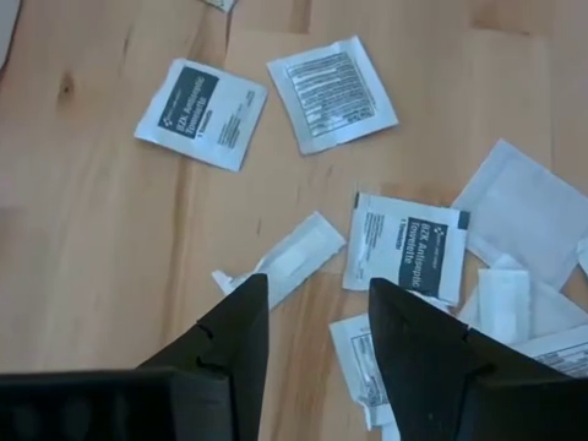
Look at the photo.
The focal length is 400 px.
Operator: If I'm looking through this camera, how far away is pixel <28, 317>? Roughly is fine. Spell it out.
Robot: One hundred eighty-eight millimetres
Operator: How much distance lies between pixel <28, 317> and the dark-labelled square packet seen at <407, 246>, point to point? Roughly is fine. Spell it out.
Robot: One hundred eighty-seven millimetres
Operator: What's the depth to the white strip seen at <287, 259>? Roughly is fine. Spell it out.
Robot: One hundred ninety-three millimetres
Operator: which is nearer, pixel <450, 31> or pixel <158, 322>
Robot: Pixel <158, 322>
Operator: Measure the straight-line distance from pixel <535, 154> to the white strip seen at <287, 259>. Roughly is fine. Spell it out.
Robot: One hundred thirty-eight millimetres
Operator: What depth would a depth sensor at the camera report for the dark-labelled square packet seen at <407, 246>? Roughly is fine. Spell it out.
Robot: One hundred ninety-four millimetres
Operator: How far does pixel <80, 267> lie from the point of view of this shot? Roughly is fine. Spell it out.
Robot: One hundred ninety-two millimetres
